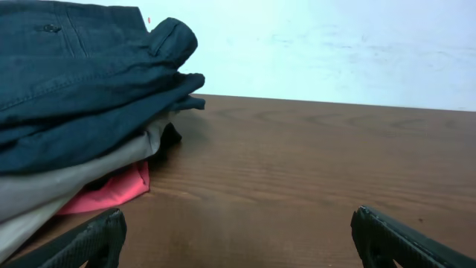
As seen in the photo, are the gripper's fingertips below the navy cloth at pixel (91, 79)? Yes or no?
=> yes
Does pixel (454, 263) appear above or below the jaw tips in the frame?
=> below
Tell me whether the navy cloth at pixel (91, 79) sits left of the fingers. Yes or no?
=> yes
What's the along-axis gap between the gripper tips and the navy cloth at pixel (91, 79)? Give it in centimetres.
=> 13.7
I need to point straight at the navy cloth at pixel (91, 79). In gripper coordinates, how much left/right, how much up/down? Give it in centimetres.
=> 12.9 left, 2.3 up
